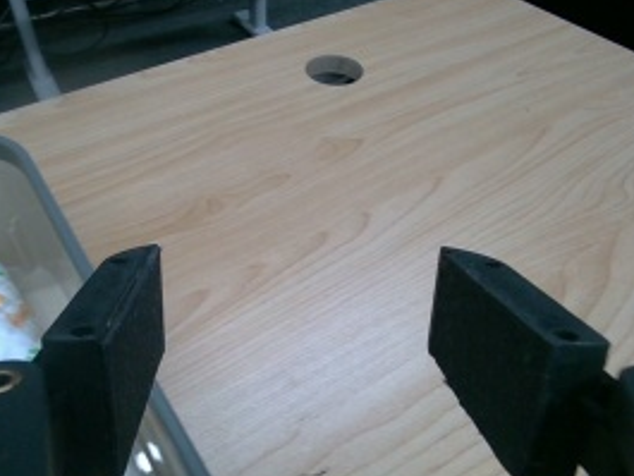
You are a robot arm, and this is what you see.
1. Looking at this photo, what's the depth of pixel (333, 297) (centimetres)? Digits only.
29.4
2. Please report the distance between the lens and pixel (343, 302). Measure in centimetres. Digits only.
29.2
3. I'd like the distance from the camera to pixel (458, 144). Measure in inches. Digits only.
15.7
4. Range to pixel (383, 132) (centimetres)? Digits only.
40.2
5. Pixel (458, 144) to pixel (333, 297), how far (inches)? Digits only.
6.8
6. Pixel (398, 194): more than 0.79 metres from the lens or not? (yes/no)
no
